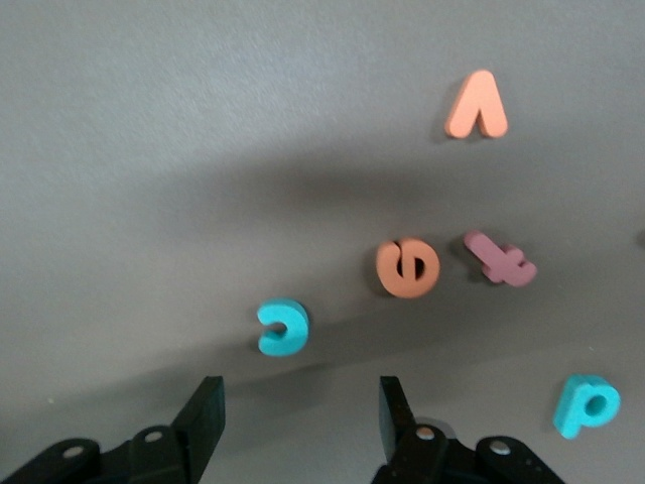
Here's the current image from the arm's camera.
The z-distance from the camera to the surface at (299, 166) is 15.7 cm.
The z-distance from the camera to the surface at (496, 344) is 18.3 cm.
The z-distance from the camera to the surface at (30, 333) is 16.9 cm.
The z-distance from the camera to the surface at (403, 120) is 15.4 cm.
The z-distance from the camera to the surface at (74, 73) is 14.3 cm.
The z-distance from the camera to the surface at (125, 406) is 18.1 cm.
